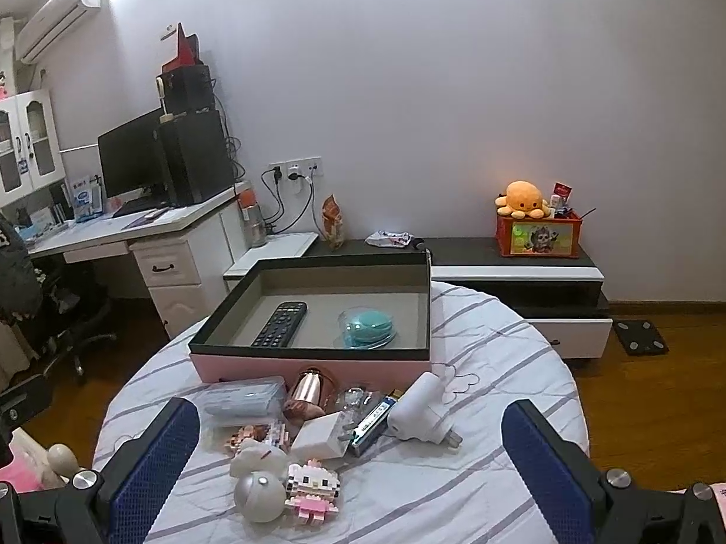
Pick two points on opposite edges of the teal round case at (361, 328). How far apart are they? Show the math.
True size ~ 6.5 cm
Endpoints: (342, 328), (394, 328)
Apparent size = 394 - 342 = 52 px
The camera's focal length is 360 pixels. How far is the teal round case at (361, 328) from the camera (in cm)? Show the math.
Distance from the camera = focal length * true size / apparent size = 360 * 6.5 / 52 = 45.0 cm
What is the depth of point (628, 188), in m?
1.203
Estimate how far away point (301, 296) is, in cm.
58.4
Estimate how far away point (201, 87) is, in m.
1.250
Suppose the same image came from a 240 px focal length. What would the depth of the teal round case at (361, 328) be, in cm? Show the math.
Distance from the camera = focal length * true size / apparent size = 240 * 6.5 / 52 = 30.0 cm
